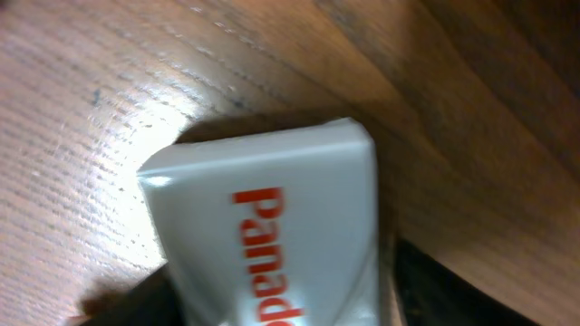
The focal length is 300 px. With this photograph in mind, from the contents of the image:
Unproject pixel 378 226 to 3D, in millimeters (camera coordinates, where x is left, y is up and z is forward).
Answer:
(-29, -20, 92)

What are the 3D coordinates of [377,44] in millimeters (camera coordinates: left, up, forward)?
(-23, 30, 74)

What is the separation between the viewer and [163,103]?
0.259ft

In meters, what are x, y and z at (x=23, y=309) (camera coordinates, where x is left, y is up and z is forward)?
(0.094, -0.053, 0.104)

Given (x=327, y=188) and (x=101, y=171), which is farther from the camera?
(x=101, y=171)

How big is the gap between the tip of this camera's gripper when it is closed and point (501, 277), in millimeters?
74

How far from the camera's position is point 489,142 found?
8.3 centimetres

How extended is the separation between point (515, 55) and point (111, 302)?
146 millimetres

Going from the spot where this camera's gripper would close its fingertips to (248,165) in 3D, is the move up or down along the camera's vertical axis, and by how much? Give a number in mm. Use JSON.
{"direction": "up", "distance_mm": 34}

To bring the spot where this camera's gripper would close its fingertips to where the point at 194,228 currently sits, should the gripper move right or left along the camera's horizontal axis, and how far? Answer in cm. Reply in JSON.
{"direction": "left", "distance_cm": 2.1}

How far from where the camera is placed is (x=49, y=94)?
0.256ft

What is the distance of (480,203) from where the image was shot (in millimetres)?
90

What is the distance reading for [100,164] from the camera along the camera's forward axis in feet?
0.28

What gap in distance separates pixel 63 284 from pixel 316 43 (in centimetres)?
11.4

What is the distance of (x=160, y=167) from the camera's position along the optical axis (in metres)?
0.06

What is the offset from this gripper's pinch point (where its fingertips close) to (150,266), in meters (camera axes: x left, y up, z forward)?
(0.045, 0.000, 0.003)

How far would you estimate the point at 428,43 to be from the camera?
2.91 inches

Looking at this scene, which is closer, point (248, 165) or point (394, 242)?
point (248, 165)

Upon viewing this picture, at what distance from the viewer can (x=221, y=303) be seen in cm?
7.3

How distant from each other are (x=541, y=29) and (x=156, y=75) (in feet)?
0.32

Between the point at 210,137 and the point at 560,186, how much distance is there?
0.10 m

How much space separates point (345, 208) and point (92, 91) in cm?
7.2

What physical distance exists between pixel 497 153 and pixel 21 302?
16.4cm

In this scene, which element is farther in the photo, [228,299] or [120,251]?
[120,251]

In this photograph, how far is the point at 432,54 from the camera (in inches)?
2.94
